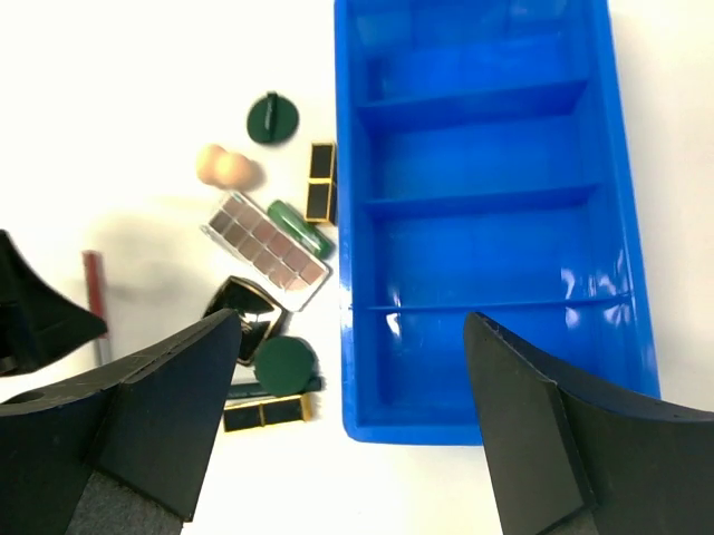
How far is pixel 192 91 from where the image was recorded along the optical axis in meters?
0.457

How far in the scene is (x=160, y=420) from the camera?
0.094 metres

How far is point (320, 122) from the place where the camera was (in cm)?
42.4

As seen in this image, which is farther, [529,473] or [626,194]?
[626,194]

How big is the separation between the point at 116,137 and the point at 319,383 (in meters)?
0.343

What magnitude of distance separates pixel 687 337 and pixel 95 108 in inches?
24.12

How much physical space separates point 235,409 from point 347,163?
0.229 m

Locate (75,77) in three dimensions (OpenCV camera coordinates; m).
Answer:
(-0.330, -0.212, 0.490)

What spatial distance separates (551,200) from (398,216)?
0.401 feet

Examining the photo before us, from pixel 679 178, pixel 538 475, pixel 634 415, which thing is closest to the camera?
pixel 634 415

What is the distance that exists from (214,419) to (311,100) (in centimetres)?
36.6

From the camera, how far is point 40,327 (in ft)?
1.041

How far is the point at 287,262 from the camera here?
404mm

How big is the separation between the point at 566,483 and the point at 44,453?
0.264ft

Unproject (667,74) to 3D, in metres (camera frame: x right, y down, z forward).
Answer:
(0.257, -0.163, 0.370)

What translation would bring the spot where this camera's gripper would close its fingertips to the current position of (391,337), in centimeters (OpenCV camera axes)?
(2.6, 4.3, 22.6)

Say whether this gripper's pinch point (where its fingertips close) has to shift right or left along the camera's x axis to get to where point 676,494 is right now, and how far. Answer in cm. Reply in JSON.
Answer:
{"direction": "right", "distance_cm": 4.3}

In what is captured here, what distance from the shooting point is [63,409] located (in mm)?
66

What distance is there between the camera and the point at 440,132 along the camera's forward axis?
15.52 inches

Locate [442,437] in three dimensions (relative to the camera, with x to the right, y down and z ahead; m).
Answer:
(0.049, 0.112, 0.283)

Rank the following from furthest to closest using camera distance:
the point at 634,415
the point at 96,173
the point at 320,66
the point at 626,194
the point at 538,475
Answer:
the point at 96,173 > the point at 320,66 > the point at 626,194 > the point at 538,475 > the point at 634,415

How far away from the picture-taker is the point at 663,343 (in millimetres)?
340

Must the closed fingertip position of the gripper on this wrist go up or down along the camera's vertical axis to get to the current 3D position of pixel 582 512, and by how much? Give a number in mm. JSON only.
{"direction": "down", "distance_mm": 21}

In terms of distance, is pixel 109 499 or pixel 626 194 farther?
pixel 626 194

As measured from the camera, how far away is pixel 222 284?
1.319ft

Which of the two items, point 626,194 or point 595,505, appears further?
point 626,194

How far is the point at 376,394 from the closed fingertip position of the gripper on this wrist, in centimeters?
22.7
